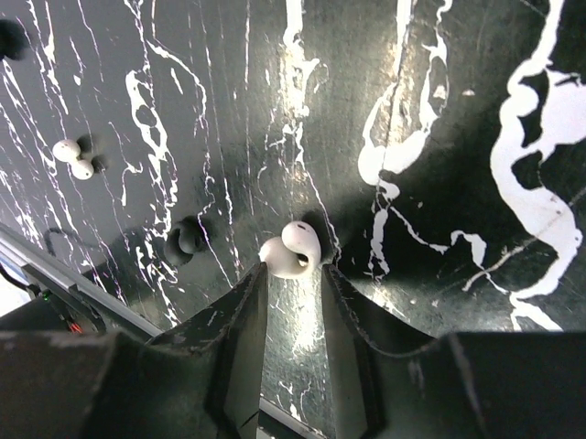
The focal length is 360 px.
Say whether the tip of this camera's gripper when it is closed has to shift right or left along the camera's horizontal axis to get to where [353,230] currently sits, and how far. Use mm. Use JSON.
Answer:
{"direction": "right", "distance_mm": 23}

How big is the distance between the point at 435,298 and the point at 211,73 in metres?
0.121

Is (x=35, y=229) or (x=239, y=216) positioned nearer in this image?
(x=239, y=216)

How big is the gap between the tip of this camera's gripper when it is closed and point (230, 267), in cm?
5.8

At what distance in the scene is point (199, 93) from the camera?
0.151 metres

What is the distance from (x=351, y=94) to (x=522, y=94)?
0.153 ft

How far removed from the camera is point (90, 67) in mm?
191

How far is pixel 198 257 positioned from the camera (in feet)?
0.691

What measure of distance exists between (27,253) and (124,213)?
34.2 cm

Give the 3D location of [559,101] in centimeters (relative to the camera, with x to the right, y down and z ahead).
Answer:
(6.1, -2.8, 8.2)

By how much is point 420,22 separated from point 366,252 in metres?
0.077

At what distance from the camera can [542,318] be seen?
10.7cm

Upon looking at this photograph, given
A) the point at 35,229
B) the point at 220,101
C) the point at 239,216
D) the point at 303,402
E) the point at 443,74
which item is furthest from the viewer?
the point at 35,229

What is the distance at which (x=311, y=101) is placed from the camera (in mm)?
121

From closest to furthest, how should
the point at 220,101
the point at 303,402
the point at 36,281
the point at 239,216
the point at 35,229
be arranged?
the point at 220,101 → the point at 239,216 → the point at 303,402 → the point at 35,229 → the point at 36,281

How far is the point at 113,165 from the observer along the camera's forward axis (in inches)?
8.81

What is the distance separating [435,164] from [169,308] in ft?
0.748

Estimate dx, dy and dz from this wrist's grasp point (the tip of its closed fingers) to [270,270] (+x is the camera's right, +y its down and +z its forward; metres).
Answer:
(-0.010, 0.001, 0.007)

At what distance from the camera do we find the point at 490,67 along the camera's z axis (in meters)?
0.087

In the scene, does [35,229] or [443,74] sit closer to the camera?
[443,74]

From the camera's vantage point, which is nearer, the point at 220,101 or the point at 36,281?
the point at 220,101

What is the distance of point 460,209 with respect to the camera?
107 mm

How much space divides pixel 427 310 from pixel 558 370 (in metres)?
0.104

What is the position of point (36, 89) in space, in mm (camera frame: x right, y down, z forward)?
(-178, -92, 241)

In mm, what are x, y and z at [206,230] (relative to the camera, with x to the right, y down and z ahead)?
(-49, 4, 194)

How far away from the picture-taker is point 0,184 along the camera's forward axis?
1.311 ft

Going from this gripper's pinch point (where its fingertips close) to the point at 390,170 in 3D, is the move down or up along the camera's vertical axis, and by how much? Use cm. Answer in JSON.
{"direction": "up", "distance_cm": 3.6}
